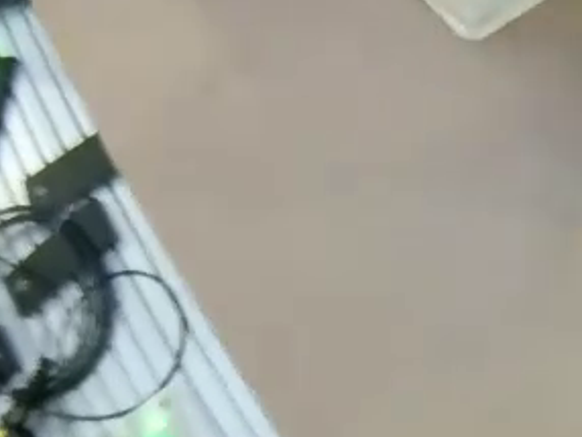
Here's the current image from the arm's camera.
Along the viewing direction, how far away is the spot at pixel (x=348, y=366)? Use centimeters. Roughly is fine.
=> Approximately 56 cm
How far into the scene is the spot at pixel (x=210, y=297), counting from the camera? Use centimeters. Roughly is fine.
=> Approximately 61 cm
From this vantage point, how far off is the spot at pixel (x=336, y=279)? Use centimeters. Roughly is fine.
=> Approximately 58 cm
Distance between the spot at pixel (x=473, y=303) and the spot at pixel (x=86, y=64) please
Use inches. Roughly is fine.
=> Approximately 17 in
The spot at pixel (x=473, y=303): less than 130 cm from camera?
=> Yes
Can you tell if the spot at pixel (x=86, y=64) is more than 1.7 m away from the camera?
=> No
